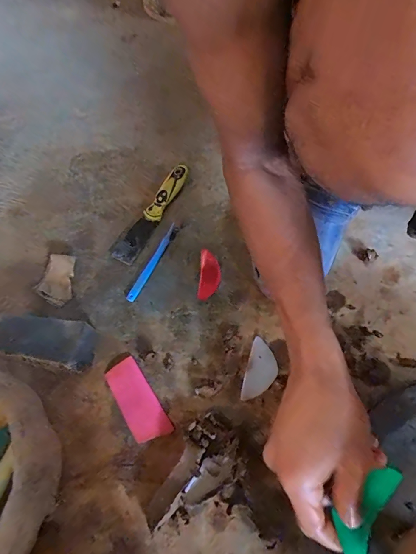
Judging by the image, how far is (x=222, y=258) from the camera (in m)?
0.51

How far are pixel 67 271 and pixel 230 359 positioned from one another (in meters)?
0.27

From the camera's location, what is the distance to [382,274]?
490mm

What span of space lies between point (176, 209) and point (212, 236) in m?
0.08

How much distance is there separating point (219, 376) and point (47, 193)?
0.41 m

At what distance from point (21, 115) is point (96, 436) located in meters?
0.65

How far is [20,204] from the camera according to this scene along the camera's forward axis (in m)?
0.57

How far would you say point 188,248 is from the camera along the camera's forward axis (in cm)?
51.7

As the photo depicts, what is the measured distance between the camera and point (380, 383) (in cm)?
42.7

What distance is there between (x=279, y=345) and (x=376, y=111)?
1.201 feet

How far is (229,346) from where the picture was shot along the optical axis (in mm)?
458

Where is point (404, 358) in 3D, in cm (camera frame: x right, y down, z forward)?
(25.7, 10.6, 44.0)

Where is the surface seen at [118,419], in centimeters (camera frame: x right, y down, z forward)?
(-11.5, 18.2, 43.0)

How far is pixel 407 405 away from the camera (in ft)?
1.12

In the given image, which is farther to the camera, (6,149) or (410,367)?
(6,149)

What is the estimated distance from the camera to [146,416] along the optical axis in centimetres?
42.3

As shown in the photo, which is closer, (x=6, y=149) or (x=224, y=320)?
(x=224, y=320)

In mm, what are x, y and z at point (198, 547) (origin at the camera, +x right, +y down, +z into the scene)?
(-11, 299, 372)

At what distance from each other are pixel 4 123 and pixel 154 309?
1.567ft

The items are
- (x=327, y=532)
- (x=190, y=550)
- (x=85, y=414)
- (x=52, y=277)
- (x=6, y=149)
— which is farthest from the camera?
(x=6, y=149)

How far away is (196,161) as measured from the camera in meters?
0.57

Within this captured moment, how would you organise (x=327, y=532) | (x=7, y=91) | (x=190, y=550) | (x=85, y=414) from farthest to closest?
(x=7, y=91) → (x=85, y=414) → (x=190, y=550) → (x=327, y=532)

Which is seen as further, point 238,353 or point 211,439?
point 238,353
